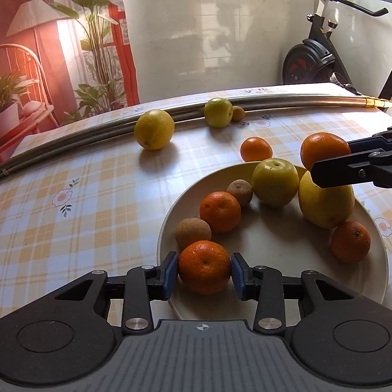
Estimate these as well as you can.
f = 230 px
Operator: Need the closer of the mandarin at (204, 267) and the metal pole at (268, 101) to the camera.
Robot: Looks like the mandarin.
Operator: Which one is more in the foreground, the exercise bike at (313, 66) or the yellow-green fruit at (275, 181)?
Robot: The yellow-green fruit is in front.
Operator: How far back is the small brown fruit at (238, 114) relative to the point at (334, 197), as seen by the camera?
Robot: Looks like 18.8 centimetres.
Operator: Going by depth from the camera, is the small orange at (256, 149) the nearer one relative to the cream plate at (283, 250)? Answer yes or no.
Robot: no
Operator: Identify whichever of the point at (49, 241) and the large yellow fruit at (326, 205) lies farther from the camera.
Robot: The point at (49, 241), I'd say.
Operator: Is the point at (335, 268) nearer the camera than the lemon at (154, 129) is? Answer yes or no.
Robot: yes
Operator: Need depth of the point at (328, 137) from the camera.
Robot: About 13.7 centimetres from the camera.
Operator: Depth of the point at (208, 129) from the viewer?
Robot: 34.4 centimetres or so.
